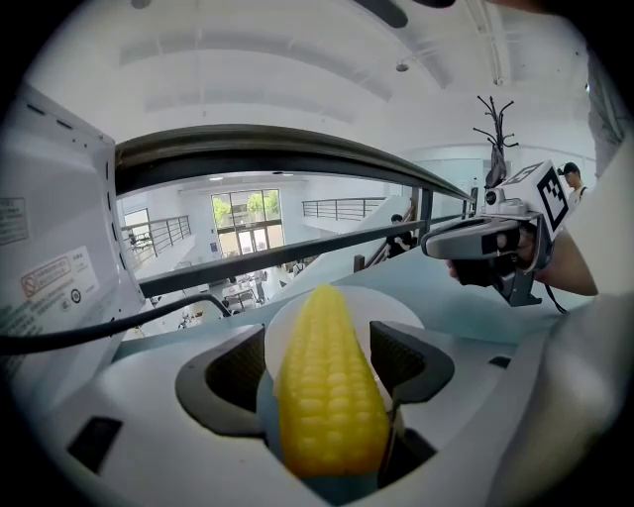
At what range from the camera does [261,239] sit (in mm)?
6730

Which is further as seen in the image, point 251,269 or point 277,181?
point 277,181

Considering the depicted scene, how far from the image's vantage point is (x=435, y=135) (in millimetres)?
2315

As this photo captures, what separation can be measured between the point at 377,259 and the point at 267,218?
537.8 cm

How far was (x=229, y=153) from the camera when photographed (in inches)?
7.08

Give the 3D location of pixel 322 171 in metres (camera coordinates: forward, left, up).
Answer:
(0.281, -0.008, 0.161)

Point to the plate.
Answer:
[396, 310]

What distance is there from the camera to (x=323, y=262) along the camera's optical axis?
7.116 feet

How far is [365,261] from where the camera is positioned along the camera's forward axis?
2648mm

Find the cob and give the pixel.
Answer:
(327, 397)

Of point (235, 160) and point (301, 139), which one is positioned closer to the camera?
point (235, 160)

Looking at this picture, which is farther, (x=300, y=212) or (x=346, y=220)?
(x=300, y=212)

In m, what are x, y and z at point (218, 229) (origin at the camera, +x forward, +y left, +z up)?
(5.665, 4.278, 0.937)

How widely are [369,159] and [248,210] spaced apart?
681.3cm

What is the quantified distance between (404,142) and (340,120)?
2014mm

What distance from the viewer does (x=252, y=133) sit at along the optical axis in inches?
7.22

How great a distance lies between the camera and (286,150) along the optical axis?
0.220 meters

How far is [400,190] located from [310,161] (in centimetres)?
540.8

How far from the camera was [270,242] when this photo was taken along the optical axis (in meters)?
6.955
